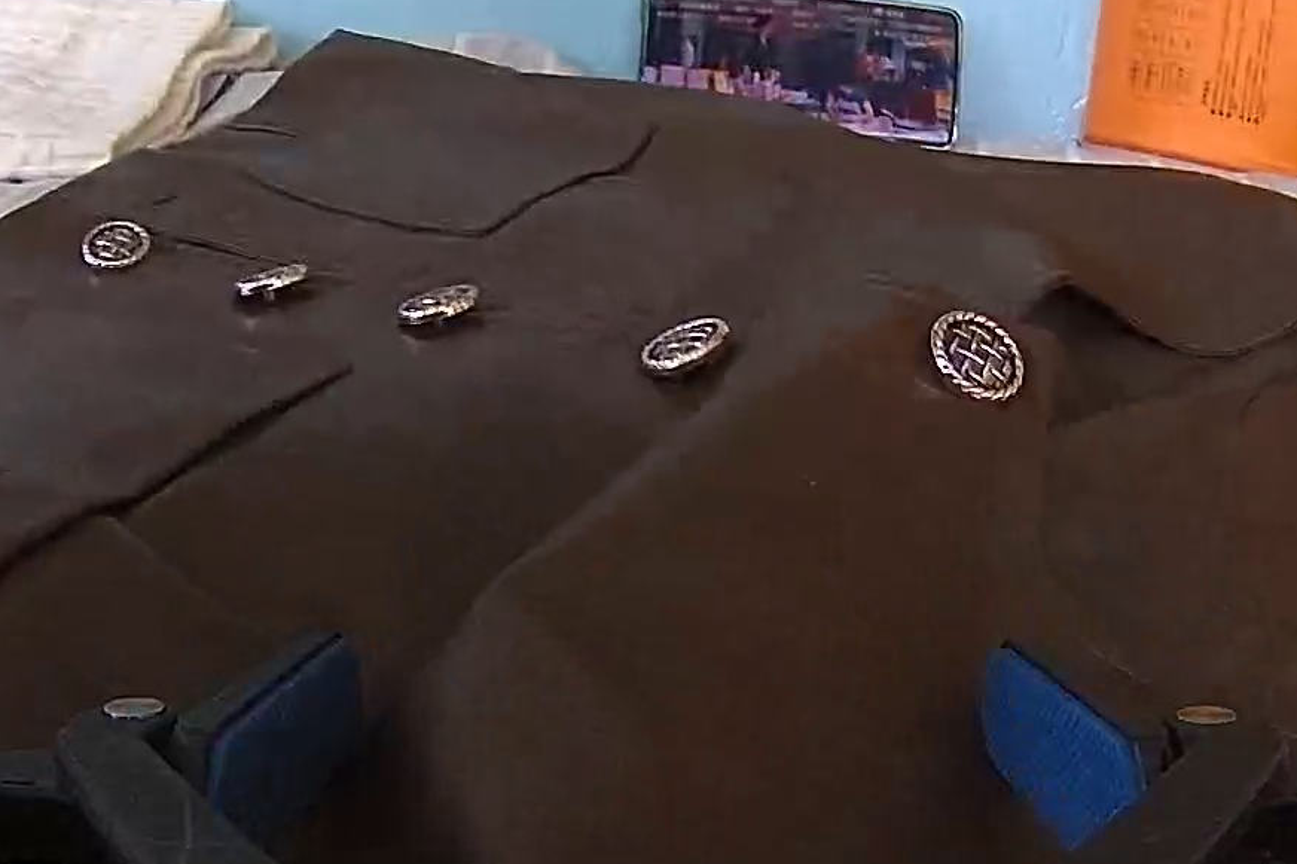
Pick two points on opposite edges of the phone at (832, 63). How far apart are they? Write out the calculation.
Physical size ~ 15.7 cm
Edges: (643, 41), (958, 78)
Apparent size = sqrt((958 - 643)**2 + (78 - 41)**2) = 317 px
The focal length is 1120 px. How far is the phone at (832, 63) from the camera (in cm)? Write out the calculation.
Distance from the camera = focal length * physical size / apparent size = 1120 * 15.7 / 317 = 55.5 cm
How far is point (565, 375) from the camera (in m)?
0.234
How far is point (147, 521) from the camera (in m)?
0.171
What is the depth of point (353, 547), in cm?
17.6
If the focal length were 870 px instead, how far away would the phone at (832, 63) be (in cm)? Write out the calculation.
Distance from the camera = focal length * physical size / apparent size = 870 * 15.7 / 317 = 43.1 cm
